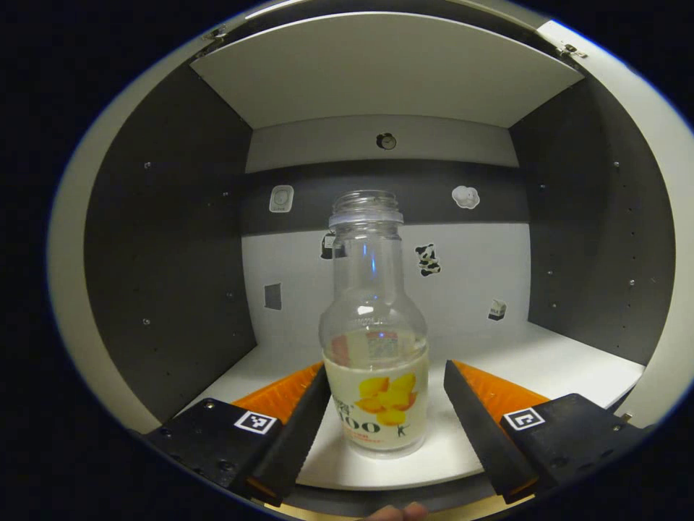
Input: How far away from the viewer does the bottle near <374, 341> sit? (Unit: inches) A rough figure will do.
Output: 4 in
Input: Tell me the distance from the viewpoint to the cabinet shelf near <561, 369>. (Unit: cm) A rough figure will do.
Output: 15 cm
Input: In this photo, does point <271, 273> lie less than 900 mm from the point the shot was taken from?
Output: Yes
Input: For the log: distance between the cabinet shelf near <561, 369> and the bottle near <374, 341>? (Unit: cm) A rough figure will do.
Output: 25 cm
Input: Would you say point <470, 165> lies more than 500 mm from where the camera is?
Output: No
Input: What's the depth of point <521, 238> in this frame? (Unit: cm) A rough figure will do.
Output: 31 cm
